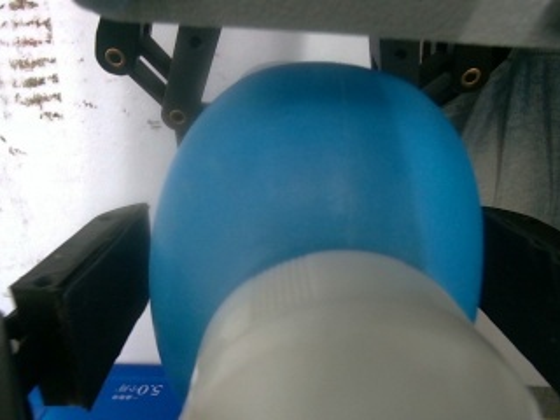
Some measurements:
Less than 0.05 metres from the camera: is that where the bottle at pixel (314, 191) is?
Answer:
No
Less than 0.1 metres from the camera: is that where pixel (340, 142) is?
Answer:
Yes
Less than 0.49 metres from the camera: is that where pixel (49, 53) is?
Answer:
Yes
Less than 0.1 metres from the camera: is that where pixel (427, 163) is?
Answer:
Yes
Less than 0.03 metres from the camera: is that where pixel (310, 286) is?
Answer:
No
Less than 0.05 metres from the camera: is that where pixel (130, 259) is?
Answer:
No
